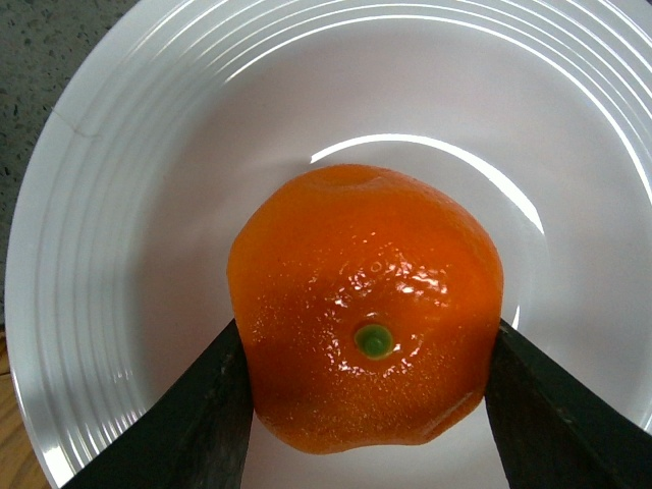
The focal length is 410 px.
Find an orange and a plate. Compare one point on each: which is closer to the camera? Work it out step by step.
Orange: at (365, 279), depth: about 7.9 cm
Plate: at (510, 104), depth: about 13.0 cm
Compare the depths: 7.9 < 13.0
Answer: orange
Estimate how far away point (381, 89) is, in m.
0.128
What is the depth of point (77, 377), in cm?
10.4
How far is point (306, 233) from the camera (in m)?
0.081
